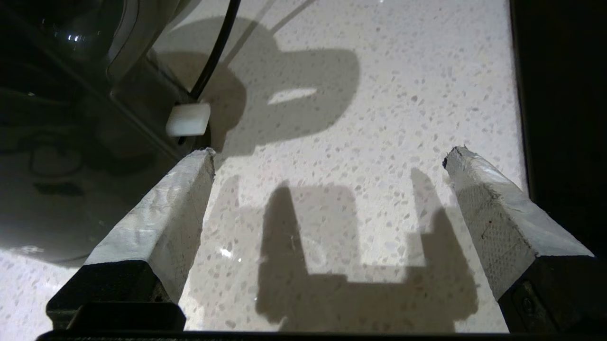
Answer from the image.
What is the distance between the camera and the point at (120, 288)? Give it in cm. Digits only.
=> 6.6
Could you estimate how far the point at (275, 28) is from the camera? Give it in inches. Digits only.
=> 10.5
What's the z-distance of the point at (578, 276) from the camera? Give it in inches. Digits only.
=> 2.6
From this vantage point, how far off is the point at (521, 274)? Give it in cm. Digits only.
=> 7.7
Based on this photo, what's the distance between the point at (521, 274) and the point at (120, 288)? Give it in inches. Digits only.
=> 3.7
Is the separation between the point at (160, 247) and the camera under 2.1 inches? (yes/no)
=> No.
